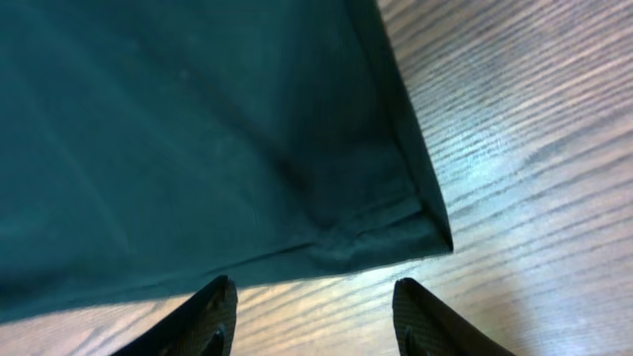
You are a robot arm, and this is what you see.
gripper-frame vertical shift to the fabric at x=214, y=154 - Up by 2.1 centimeters
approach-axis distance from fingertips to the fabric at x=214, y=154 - 6.1 centimeters
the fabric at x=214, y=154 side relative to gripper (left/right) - Left
